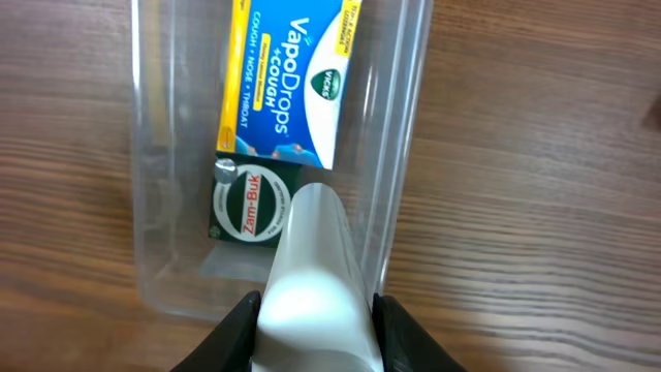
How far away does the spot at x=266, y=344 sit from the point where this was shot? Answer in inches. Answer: 3.1 in
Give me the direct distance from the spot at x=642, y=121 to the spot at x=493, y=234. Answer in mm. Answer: 143 mm
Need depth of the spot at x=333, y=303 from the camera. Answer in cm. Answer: 7.9 cm
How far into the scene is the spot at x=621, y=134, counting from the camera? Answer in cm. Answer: 26.2 cm
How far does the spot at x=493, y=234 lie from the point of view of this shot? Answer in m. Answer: 0.279 m
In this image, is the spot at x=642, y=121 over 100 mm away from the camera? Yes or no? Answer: Yes
